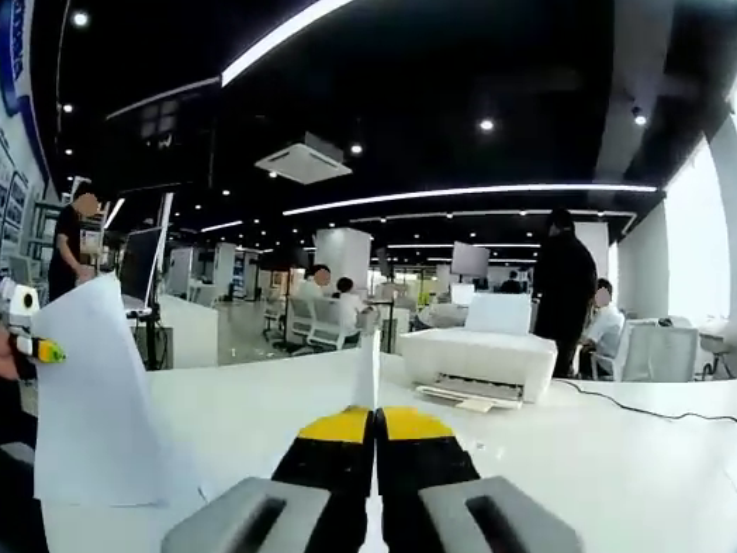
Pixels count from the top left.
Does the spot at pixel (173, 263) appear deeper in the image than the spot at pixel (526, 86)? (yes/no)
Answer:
yes
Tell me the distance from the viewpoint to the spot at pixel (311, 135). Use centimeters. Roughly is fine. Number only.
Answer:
305
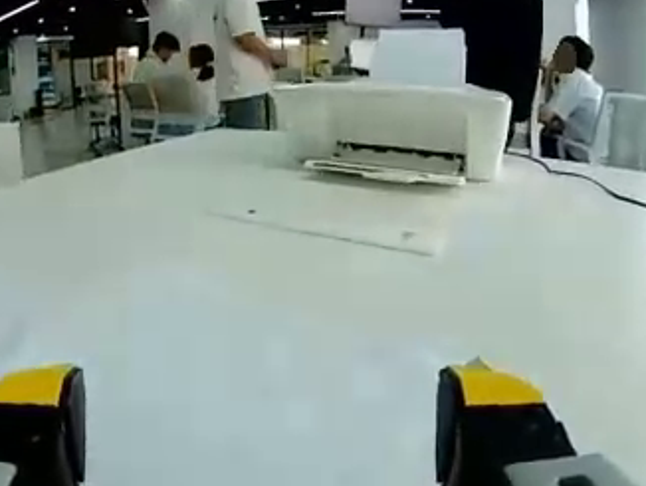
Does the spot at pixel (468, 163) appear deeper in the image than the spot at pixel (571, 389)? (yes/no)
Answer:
yes
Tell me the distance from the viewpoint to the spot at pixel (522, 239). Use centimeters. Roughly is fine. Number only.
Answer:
46
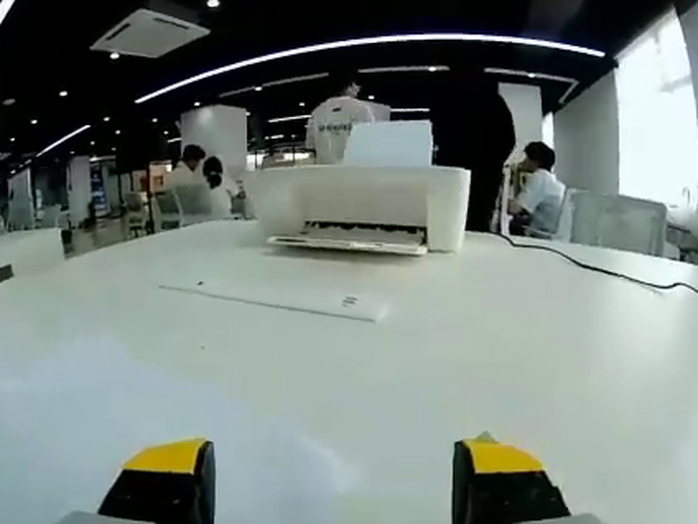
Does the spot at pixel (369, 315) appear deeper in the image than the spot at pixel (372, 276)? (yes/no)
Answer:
no
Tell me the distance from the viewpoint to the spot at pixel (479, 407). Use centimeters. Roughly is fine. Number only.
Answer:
18
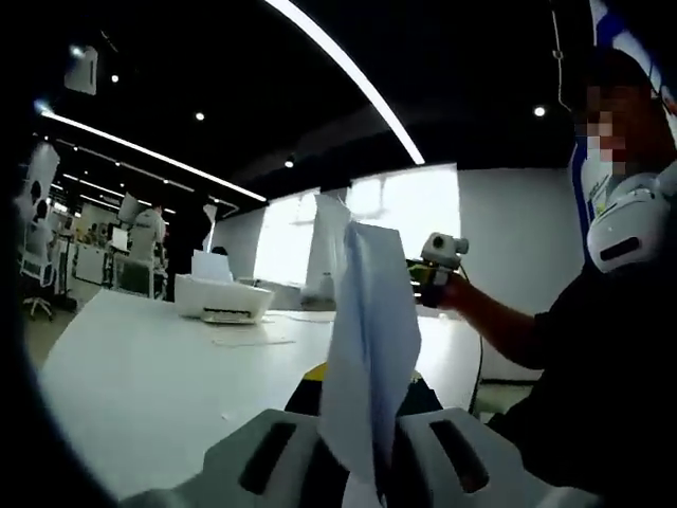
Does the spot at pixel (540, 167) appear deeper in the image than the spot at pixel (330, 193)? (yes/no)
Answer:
no
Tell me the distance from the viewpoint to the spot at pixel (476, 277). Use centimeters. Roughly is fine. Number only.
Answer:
235
